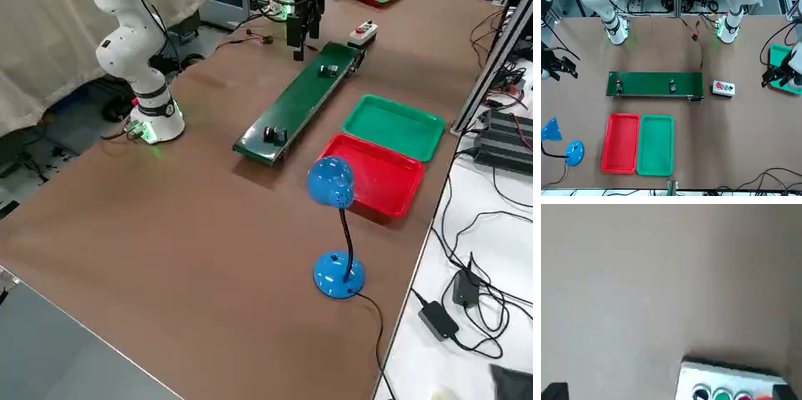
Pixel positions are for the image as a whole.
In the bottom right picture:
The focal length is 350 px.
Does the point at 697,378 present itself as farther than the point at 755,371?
No

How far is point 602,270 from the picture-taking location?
586mm

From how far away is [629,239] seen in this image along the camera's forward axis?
578mm

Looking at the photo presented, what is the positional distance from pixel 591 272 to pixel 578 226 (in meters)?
0.079

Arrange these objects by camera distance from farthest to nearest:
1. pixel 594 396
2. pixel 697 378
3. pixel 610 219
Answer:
1. pixel 594 396
2. pixel 610 219
3. pixel 697 378

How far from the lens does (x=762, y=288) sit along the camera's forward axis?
58.1cm

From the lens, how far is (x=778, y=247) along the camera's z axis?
57.1 cm

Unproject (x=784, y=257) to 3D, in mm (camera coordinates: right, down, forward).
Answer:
(192, -75, 573)

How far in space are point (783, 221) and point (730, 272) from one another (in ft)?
0.408

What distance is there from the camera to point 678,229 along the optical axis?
22.57 inches

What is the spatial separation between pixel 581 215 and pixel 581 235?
0.107ft

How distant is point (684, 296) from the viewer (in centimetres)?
58.7

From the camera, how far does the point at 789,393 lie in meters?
0.134

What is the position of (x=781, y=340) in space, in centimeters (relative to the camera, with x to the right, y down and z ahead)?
(18.9, 6.6, 59.0)

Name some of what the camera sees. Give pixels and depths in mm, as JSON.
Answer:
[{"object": "control box", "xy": [727, 396], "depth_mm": 527}]

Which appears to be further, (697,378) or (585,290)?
(585,290)

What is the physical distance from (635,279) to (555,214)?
0.172 meters

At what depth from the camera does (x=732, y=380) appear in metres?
0.534
